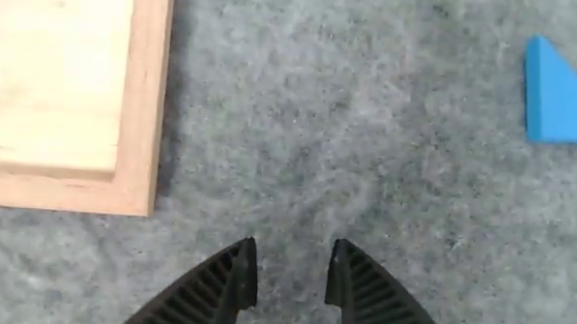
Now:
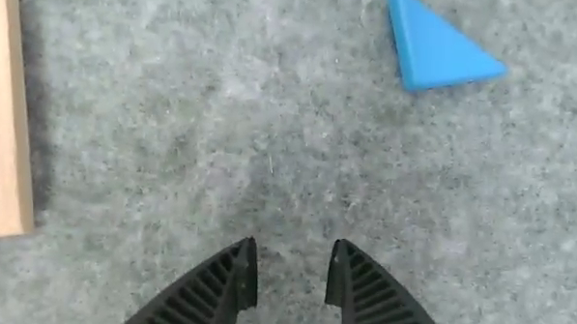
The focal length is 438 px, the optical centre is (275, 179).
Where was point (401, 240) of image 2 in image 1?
[498, 288]
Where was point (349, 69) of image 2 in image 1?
[476, 110]
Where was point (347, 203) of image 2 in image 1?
[451, 242]
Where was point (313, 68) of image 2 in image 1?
[442, 102]
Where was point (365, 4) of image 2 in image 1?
[503, 48]
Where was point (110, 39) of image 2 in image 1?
[253, 41]
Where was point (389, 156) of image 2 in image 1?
[501, 203]
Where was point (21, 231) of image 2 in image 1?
[144, 213]
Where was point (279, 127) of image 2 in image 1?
[401, 155]
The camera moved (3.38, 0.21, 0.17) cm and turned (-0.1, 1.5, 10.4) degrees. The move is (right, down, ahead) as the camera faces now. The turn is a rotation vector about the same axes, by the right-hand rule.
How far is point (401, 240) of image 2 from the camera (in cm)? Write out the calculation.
Match in image 1: (498, 288)
Lens distortion: small
Corrected for the turn = (498, 288) rotated by (0.1, -1.5, -10.4) degrees = (499, 245)
Parallax in x = 499 - 401 = 98 px
Pixels from centre = 499 - 275 = 224 px
Depth = (focal length * move right - pixels from centre * move ahead) / parallax = (438 * 3.38 - 224 * 0.17) / 98 = (1480.44 - 38.08) / 98 = 1442.36 / 98 = 14.7 cm
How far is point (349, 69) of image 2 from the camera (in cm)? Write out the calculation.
Match in image 1: (476, 110)
Lens distortion: small
Corrected for the turn = (476, 110) rotated by (0.1, -1.5, -10.4) degrees = (447, 76)
Parallax in x = 447 - 349 = 98 px
Pixels from centre = 447 - 275 = 172 px
Depth = (focal length * move right - pixels from centre * move ahead) / parallax = (438 * 3.38 - 172 * 0.17) / 98 = (1480.44 - 29.24) / 98 = 1451.2 / 98 = 14.8 cm
